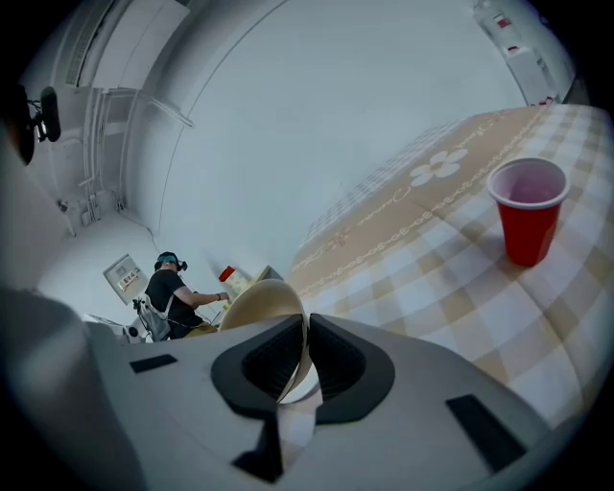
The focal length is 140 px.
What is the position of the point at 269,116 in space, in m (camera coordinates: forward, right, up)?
(0.742, -0.228, 0.826)

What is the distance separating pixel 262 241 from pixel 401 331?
121.7cm

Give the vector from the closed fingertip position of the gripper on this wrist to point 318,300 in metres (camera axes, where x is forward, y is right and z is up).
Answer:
(0.183, 0.037, -0.065)

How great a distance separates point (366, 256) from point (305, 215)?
808mm

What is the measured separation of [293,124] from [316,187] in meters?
0.434

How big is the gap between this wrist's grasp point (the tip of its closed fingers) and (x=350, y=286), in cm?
17.2

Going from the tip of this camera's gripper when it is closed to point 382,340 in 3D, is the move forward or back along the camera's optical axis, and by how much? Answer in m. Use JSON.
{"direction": "back", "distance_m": 0.045}

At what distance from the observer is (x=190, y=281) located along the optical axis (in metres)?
1.983

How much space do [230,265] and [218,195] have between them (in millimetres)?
768

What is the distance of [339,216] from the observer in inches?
24.55

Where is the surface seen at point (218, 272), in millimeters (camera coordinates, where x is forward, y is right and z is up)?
(1634, -1072, -357)

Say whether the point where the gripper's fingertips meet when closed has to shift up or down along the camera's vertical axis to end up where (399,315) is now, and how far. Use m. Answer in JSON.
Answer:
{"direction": "down", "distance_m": 0.031}

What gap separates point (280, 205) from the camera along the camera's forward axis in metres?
1.043

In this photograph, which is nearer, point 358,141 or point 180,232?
point 358,141

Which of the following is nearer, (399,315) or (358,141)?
(399,315)

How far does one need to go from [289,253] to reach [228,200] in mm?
687

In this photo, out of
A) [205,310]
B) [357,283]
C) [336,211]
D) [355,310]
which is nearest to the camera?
[355,310]

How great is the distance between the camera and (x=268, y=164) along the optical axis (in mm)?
908

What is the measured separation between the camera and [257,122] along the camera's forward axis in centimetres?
77.2

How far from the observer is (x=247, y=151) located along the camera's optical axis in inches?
34.84

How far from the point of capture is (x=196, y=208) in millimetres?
1222

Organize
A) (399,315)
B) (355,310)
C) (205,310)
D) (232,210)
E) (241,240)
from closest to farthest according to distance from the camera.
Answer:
(399,315)
(355,310)
(232,210)
(241,240)
(205,310)

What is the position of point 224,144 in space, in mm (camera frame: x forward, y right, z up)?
(880, -604, 753)

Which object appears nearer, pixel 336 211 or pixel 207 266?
pixel 336 211

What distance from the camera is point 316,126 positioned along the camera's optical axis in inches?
28.68

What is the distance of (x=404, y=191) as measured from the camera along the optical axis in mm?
332

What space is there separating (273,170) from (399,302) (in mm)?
1018
